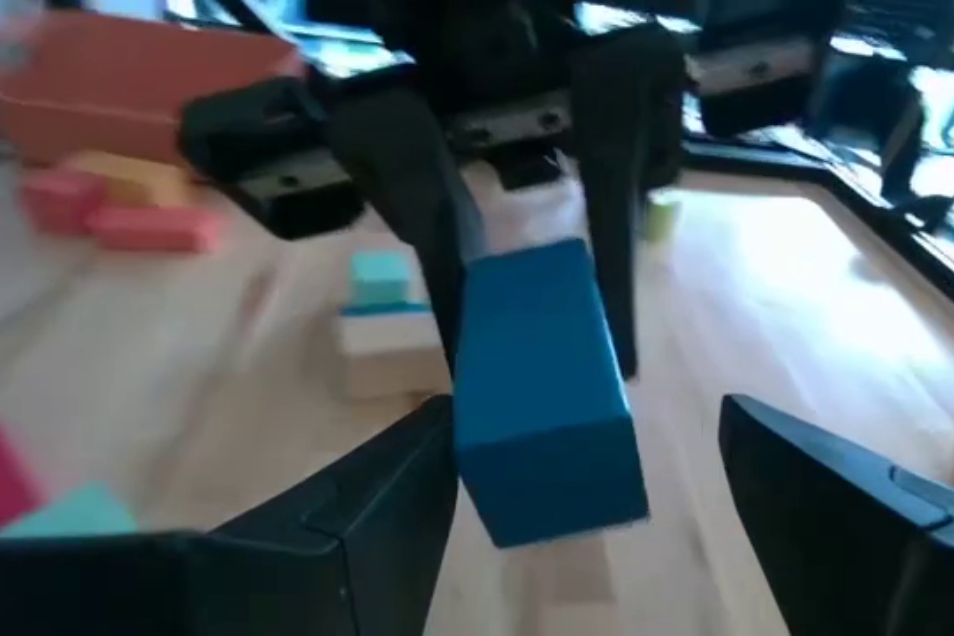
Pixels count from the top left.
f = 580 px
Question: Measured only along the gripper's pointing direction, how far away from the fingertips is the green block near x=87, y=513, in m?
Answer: 0.067 metres

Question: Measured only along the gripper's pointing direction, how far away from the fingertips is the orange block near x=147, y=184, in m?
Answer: 0.274 metres

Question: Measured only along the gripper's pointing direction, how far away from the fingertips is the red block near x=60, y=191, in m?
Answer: 0.248 metres

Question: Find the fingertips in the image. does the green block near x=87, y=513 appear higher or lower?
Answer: lower

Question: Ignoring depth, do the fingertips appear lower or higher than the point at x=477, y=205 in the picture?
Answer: lower

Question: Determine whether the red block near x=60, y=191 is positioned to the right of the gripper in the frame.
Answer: nope

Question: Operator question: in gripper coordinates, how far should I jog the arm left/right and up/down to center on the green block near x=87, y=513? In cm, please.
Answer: 17.1 centimetres left / 7.8 centimetres down

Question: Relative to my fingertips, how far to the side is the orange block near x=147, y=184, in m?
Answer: 0.264 metres left

